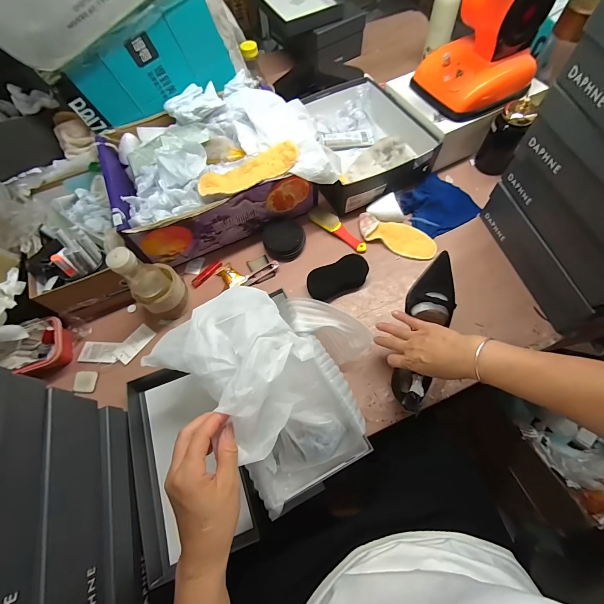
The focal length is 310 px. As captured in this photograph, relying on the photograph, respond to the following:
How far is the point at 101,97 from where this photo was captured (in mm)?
636

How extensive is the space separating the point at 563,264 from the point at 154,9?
0.858m

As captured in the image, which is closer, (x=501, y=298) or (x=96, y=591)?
(x=96, y=591)

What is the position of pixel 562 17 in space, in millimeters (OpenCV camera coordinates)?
(534, -582, 627)

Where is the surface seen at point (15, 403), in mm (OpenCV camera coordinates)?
(-322, 114, 345)

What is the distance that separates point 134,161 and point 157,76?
181mm

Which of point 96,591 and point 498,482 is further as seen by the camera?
point 498,482

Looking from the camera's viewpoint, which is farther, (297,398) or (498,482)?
(498,482)

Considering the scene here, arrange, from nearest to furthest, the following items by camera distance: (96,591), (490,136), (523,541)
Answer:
(96,591) < (490,136) < (523,541)

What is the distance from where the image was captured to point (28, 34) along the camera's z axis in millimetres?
513

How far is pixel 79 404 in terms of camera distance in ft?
1.435

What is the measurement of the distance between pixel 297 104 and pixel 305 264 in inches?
12.96

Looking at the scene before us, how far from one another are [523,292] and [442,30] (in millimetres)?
771

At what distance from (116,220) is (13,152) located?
309 millimetres

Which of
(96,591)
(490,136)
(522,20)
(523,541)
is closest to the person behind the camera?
(96,591)

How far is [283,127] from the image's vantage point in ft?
2.022

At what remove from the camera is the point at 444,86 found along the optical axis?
664 millimetres

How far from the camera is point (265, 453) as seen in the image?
1.110 ft

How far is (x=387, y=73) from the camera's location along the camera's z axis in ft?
3.439

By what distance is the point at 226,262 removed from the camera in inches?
27.15

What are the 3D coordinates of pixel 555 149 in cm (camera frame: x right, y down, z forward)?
(37.8, -22.8, 45.7)

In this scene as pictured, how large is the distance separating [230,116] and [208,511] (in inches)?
27.40

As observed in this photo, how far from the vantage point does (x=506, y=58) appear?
63.1 centimetres
